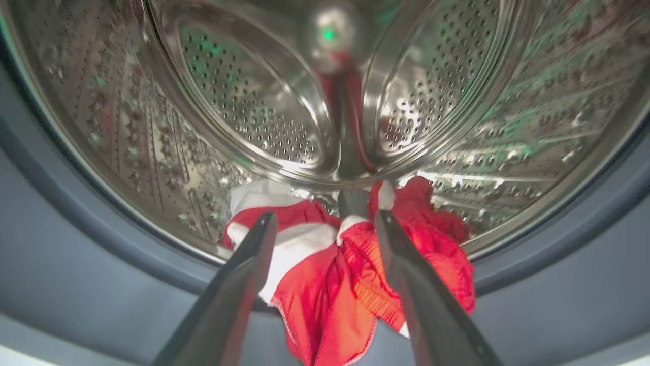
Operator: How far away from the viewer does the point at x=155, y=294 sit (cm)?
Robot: 16.0 cm from the camera.
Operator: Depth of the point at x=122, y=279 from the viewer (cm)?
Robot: Maybe 15.2 cm.
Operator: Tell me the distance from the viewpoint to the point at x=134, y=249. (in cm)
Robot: The depth is 17.1 cm.
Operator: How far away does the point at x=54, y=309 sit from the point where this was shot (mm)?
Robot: The point at x=54, y=309 sits about 115 mm away.
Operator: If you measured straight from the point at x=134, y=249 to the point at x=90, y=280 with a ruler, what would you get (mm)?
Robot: About 36 mm apart.
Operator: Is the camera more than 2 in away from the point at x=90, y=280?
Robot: yes
